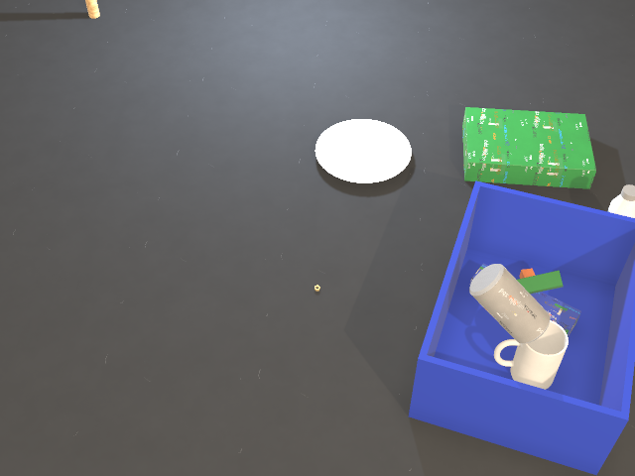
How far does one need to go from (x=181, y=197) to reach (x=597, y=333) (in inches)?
33.38

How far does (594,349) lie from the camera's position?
1368 mm

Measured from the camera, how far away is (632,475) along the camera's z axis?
1.216 metres

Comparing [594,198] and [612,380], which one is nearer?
[612,380]

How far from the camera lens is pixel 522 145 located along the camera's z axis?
5.410 ft

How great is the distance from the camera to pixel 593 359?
1.354 m

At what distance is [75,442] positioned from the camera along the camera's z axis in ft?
4.121

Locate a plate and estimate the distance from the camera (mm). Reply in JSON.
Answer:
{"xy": [363, 151], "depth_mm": 1713}

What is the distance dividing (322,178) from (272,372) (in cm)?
48.6

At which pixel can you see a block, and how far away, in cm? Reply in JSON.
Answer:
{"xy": [542, 282], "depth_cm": 137.7}

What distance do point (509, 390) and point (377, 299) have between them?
0.367 m

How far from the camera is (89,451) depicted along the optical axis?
1.246 m

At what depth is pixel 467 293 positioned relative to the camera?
4.763 ft

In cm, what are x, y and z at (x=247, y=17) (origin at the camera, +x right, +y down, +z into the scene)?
(-18.4, -58.0, 207.3)

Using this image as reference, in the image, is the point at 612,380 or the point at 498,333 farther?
the point at 498,333

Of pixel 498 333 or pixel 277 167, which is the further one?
pixel 277 167

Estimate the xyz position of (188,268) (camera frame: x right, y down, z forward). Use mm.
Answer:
(-246, 57, 1498)

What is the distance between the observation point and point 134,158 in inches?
67.18

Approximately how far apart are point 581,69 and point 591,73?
26mm
